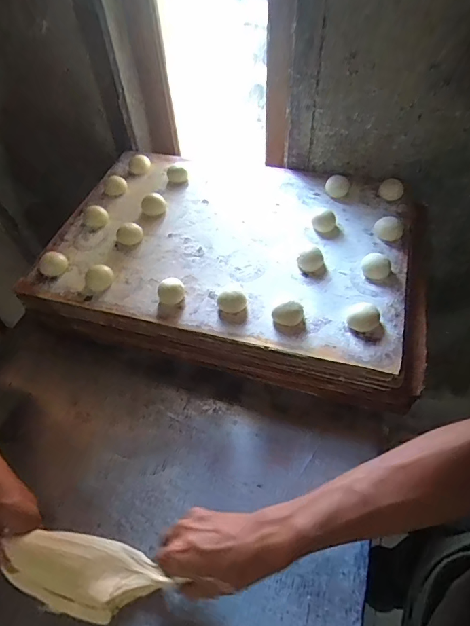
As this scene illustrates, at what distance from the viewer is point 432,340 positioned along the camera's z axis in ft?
3.72

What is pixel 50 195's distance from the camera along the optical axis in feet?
3.80

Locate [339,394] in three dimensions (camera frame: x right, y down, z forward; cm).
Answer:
(15.3, 12.0, 58.9)

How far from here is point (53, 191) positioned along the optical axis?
1.14 m

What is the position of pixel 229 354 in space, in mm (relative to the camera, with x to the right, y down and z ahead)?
(-9, 61, 595)

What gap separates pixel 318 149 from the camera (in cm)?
78.4

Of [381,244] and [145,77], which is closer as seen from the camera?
[381,244]

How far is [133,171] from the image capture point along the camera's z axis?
0.88 metres

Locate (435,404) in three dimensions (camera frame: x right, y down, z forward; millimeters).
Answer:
(639, 294, 1281)

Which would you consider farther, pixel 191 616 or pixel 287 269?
pixel 287 269

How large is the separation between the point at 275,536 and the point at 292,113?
714 mm

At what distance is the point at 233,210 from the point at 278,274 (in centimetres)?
18.4

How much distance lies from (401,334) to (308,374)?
0.14m

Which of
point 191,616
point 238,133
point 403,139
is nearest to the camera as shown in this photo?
point 191,616

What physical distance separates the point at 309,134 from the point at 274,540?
2.295 feet

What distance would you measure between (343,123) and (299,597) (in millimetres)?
742

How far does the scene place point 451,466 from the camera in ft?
1.20

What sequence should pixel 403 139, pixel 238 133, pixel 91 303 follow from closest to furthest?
pixel 91 303
pixel 403 139
pixel 238 133

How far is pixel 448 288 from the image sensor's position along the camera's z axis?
0.94m

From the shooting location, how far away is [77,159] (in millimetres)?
1049

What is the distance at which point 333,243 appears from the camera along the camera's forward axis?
0.68m

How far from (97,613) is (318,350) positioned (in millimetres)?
397

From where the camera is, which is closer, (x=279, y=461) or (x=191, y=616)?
(x=191, y=616)
